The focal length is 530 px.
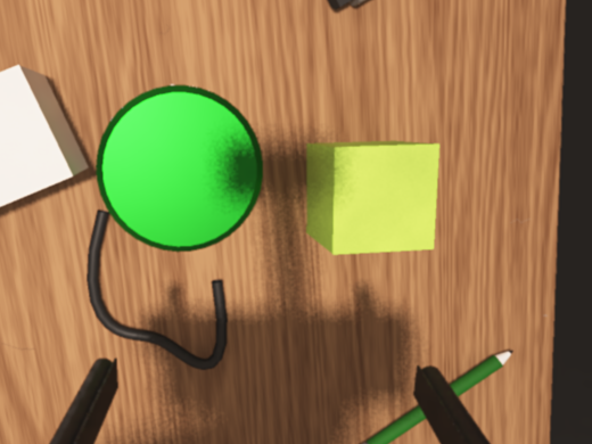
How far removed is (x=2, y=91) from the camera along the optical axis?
222 millimetres

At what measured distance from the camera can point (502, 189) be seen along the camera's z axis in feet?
1.13

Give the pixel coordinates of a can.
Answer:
[179, 167]

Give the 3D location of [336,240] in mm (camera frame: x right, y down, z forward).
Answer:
(19, 10, 267)

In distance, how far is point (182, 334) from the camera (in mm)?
312

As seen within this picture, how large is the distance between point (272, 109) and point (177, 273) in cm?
11.0

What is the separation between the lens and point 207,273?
1.014 ft

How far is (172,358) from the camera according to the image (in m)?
0.31

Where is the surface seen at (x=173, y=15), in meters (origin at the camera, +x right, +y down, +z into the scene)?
(-0.066, -0.111, 0.279)

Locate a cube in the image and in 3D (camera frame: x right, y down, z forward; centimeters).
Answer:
(371, 196), at (3.7, -1.2, 26.7)

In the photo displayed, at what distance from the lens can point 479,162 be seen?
0.34 m

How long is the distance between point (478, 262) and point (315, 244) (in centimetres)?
10.7

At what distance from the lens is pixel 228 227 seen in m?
0.27

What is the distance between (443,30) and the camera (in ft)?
1.03
